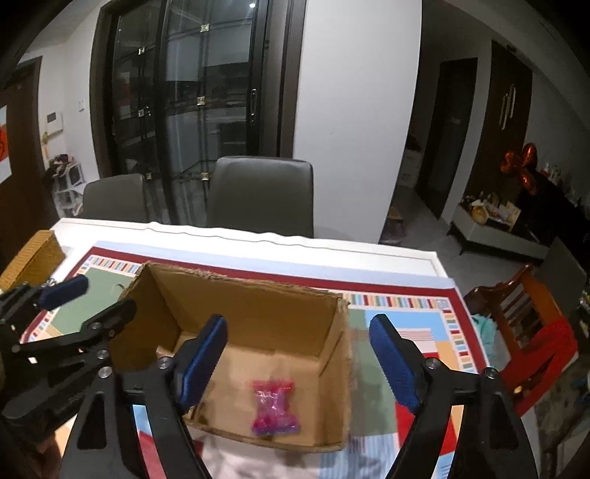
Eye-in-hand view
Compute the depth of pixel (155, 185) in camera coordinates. 144.4 centimeters
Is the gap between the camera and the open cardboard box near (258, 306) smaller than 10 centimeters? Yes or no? no
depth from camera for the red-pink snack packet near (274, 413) 22.5 centimeters
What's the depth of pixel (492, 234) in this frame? 158.1 centimeters
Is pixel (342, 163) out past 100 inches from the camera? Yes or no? no
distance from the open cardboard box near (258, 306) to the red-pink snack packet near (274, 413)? 13.7 centimeters
